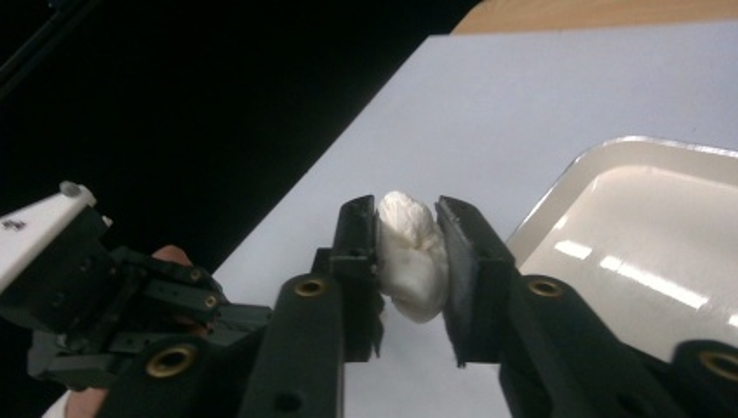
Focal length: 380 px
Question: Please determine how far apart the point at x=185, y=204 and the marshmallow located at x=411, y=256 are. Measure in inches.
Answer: ~34.0 inches

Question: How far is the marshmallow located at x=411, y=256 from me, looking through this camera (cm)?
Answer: ~9.0 centimetres

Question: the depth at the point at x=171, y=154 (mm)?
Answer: ~795 millimetres

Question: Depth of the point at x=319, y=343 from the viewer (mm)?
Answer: ~57 millimetres

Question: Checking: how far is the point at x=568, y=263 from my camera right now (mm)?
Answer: ~217 millimetres

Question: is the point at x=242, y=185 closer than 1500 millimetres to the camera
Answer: yes

